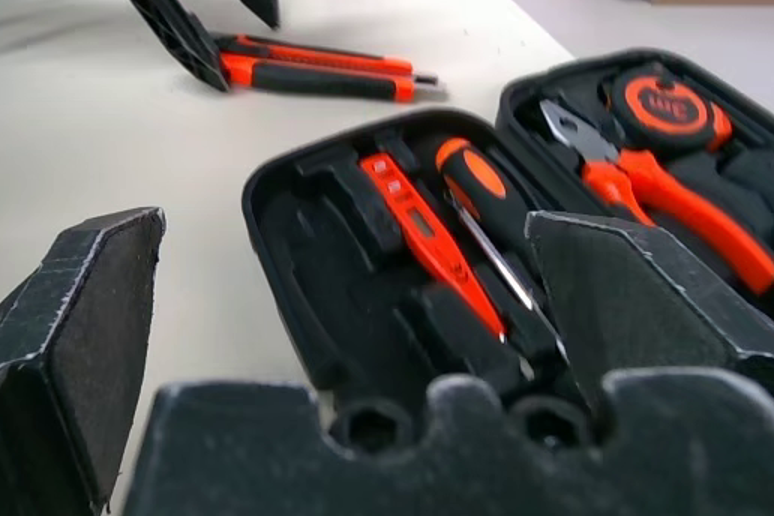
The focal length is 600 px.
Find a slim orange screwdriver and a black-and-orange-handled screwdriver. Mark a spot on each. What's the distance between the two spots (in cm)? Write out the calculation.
Slim orange screwdriver: pixel (423, 231), depth ≈ 26.6 cm
Black-and-orange-handled screwdriver: pixel (480, 176), depth ≈ 28.5 cm
Offset in the image plane ≈ 4.0 cm
Depth offset = 28.5 - 26.6 = 1.9 cm
Straight-line distance = sqrt(offset in the image plane^2 + depth offset^2) = sqrt(4.0^2 + 1.9^2) = 4.4 cm
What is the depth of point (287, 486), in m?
0.044
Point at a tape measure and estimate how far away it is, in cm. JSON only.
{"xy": [657, 107], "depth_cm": 31.7}
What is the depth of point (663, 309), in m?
0.067
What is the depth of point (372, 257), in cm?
26.7
